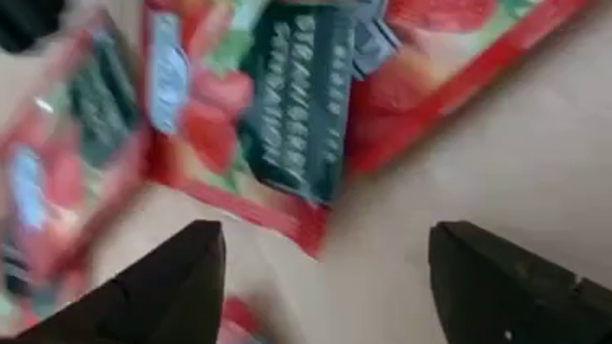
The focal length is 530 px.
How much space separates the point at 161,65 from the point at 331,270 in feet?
0.24

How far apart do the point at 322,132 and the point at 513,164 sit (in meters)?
0.04

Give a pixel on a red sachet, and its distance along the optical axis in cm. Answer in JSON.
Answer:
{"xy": [258, 93], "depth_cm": 12.2}

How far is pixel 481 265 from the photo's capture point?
8.7 centimetres

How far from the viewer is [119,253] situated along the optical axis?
161 mm

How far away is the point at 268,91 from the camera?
12.0cm

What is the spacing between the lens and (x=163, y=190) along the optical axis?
150 mm

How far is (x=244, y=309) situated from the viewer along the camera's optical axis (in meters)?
0.13

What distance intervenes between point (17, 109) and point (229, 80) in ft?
0.36

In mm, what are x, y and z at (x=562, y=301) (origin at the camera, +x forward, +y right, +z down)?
(72, 34, 17)

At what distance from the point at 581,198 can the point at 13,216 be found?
0.18m

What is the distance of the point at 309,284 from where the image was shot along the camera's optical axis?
0.12m

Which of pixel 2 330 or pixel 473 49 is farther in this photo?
pixel 2 330

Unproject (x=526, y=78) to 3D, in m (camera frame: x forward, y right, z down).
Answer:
(0.098, 0.040, -0.017)

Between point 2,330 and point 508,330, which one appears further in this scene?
point 2,330

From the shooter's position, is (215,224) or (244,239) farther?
(244,239)

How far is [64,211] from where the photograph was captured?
16.6cm

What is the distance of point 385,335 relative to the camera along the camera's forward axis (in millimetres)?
114
